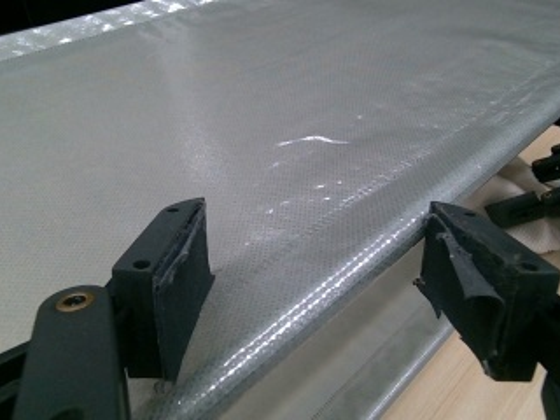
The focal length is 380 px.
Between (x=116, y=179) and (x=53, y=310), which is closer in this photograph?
(x=53, y=310)

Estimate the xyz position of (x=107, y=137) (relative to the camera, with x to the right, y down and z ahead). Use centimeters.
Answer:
(-10.0, -4.2, 22.0)

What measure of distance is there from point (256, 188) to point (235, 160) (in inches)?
1.03

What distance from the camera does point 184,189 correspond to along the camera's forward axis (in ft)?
0.596

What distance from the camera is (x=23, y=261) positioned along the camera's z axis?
157 mm

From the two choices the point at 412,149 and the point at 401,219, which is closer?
the point at 401,219

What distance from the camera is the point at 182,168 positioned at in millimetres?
194

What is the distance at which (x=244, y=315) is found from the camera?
9.3 centimetres

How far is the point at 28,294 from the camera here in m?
0.137

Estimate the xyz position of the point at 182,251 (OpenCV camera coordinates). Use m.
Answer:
(-0.021, 0.009, 0.084)

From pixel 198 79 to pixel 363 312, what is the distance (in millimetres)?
211

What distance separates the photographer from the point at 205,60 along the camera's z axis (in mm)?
287

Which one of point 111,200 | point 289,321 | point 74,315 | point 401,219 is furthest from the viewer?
point 111,200

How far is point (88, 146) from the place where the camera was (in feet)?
0.709

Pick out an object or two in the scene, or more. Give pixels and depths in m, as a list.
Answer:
- silver sheet (177, 139): 0.214 m

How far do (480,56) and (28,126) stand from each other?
0.972 ft

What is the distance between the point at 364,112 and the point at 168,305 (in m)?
0.175

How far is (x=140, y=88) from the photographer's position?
0.858ft
